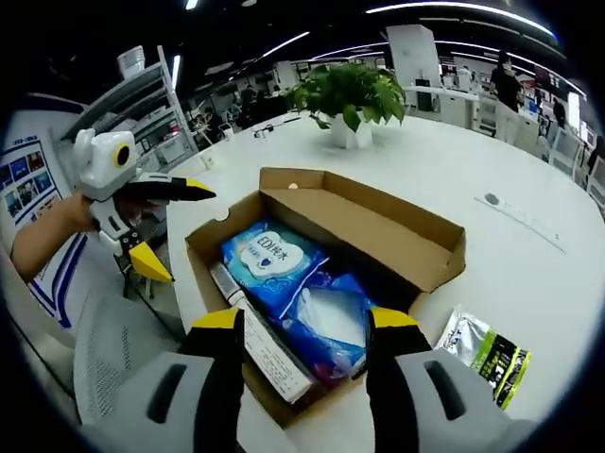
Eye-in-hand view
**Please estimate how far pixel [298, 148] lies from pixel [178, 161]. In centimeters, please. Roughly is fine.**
approximately 167 centimeters

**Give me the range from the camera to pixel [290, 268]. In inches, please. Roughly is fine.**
approximately 9 inches

